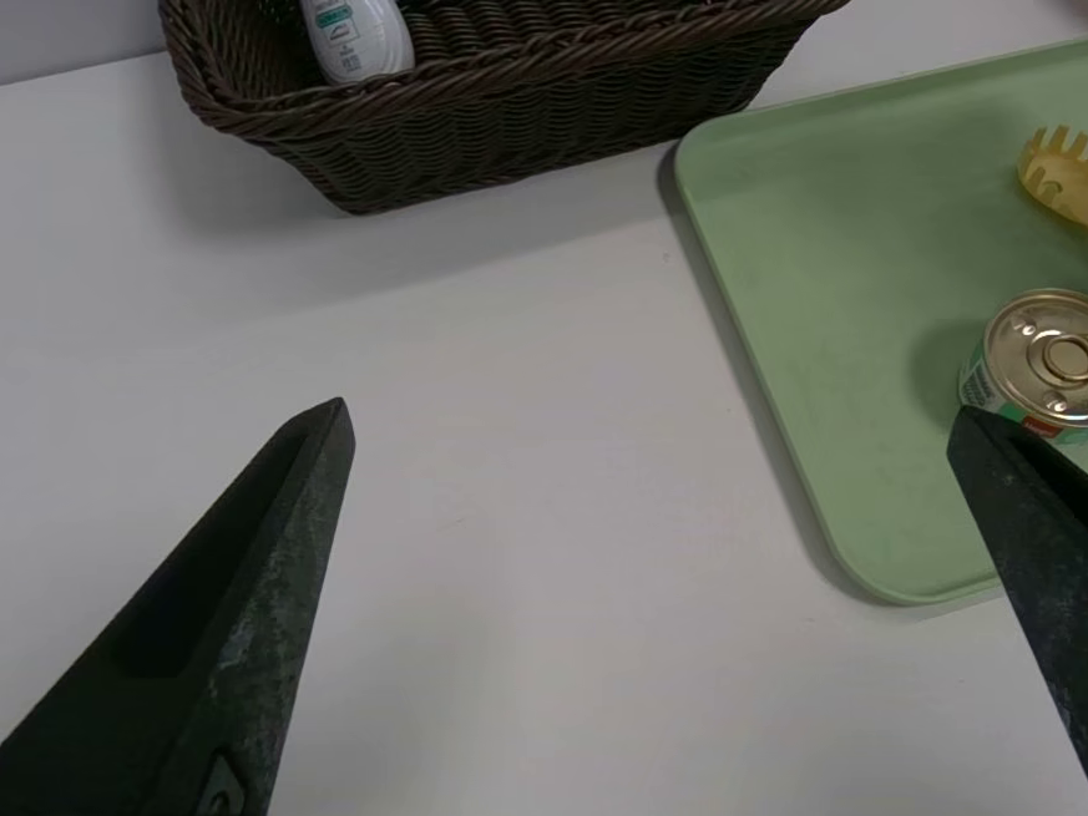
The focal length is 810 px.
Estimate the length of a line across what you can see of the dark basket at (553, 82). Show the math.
Physical size ≈ 26.1 cm
Edge pixels: (191, 107), (740, 107)
Apparent size = 740 − 191 = 549 px
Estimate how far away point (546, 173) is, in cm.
42.8
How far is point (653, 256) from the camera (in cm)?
40.3
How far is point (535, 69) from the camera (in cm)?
32.2
